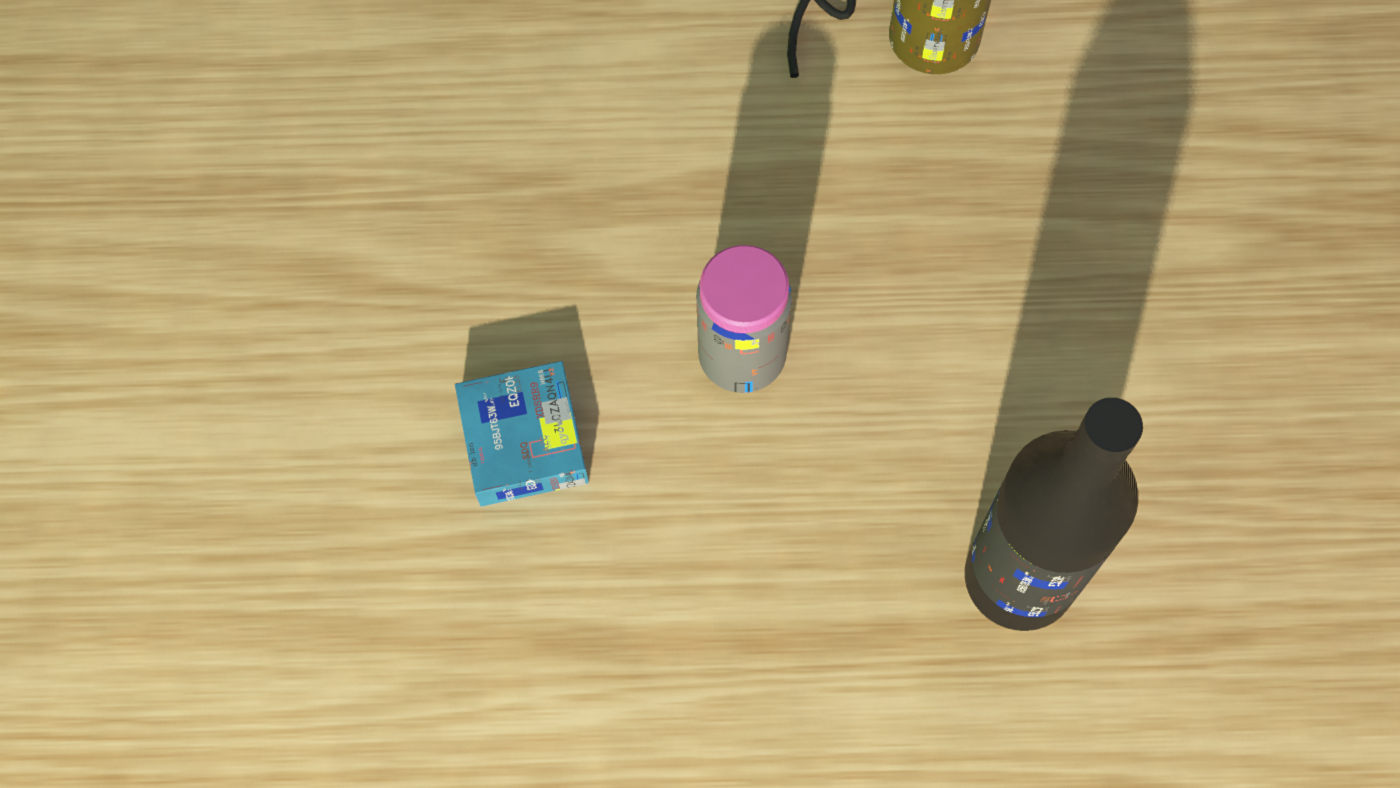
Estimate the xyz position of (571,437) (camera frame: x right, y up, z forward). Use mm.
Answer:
(-87, -30, 1188)

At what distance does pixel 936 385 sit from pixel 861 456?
7.6cm

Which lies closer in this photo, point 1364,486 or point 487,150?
point 1364,486

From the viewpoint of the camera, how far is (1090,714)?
1147 millimetres

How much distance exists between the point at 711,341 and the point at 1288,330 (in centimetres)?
41.8

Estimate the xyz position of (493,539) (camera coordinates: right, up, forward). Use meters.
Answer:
(-0.141, -0.099, 1.195)

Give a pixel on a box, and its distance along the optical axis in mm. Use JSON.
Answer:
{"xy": [520, 433], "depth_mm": 1189}

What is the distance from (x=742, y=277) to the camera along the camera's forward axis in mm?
1129

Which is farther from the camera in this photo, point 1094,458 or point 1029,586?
point 1029,586

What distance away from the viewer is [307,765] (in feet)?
3.747

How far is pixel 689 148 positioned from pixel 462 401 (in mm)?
263

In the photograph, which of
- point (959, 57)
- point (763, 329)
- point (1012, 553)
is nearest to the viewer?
point (1012, 553)

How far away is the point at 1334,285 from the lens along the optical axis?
4.115ft

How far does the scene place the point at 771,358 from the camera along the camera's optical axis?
1.181 meters

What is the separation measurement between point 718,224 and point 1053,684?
0.403 m

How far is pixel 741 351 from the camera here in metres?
1.153

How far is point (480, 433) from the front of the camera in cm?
119.0

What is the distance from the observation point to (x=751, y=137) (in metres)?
1.303
